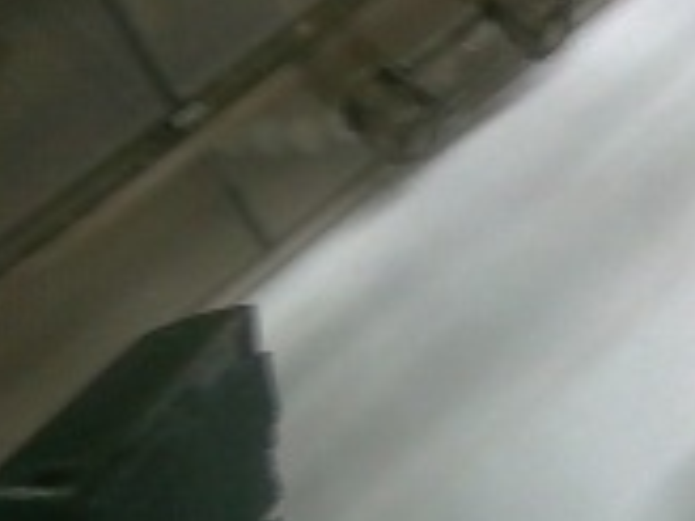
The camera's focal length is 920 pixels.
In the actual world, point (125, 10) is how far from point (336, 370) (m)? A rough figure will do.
around 0.05 m
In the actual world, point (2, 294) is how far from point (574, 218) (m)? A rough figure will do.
around 0.07 m
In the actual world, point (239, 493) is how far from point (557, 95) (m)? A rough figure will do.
around 0.08 m
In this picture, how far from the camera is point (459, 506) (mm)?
around 116 mm
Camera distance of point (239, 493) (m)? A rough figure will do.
around 0.09 m
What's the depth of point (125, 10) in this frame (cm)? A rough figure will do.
around 10 cm
